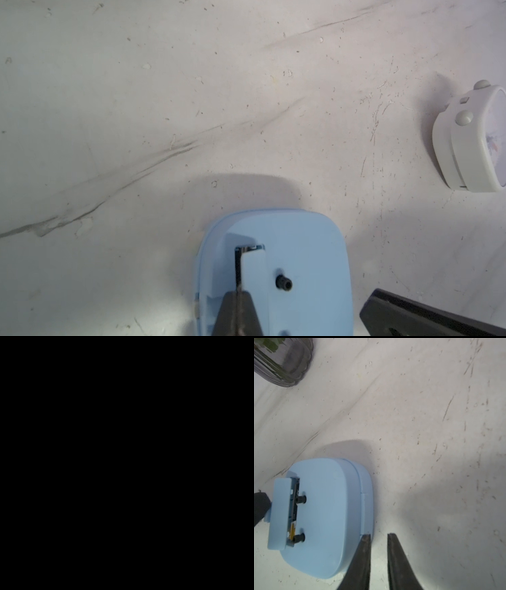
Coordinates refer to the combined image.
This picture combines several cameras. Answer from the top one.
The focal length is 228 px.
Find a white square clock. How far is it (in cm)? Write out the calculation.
Location: (475, 138)
Endpoints: (465, 93), (486, 192)
Apparent size = √((486 - 465)² + (192 - 93)²) = 101 px
True size ≈ 9.7 cm
Depth = focal length × true size / apparent size = 228 × 9.7 / 101 = 21.9 cm
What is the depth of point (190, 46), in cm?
15.9
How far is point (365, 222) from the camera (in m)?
0.201
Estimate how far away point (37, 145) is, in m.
0.120
